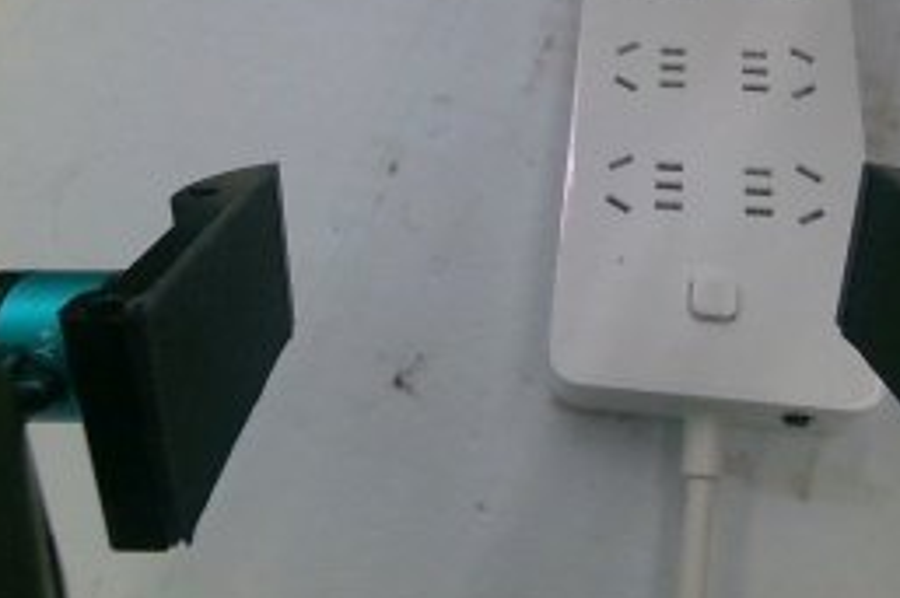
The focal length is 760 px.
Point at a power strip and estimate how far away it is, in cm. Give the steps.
Pixel: (716, 134)
Endpoints: (572, 129), (859, 129)
Size in the image = 859 - 572 = 287 px
Actual size ≈ 8.5 cm
Depth = focal length × actual size / size in the image = 760 × 8.5 / 287 = 22.5 cm
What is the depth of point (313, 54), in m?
0.295
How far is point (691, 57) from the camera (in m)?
0.241
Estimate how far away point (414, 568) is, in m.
0.210
